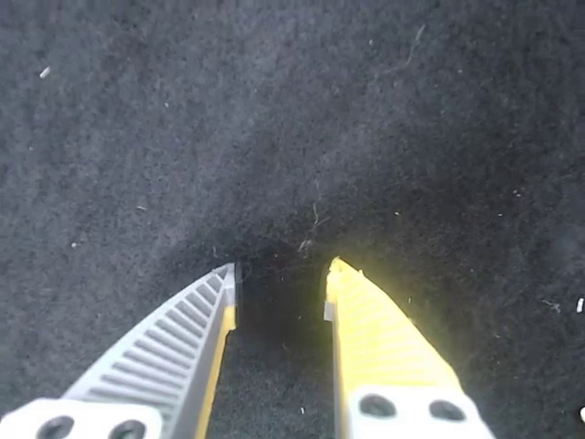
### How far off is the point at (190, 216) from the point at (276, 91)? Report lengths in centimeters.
3.4 centimetres

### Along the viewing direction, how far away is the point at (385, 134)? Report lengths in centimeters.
9.1 centimetres

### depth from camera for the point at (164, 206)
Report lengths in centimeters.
9.3 centimetres

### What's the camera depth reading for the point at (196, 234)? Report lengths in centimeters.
9.6 centimetres

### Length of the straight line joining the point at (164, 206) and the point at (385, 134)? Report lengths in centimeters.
5.2 centimetres

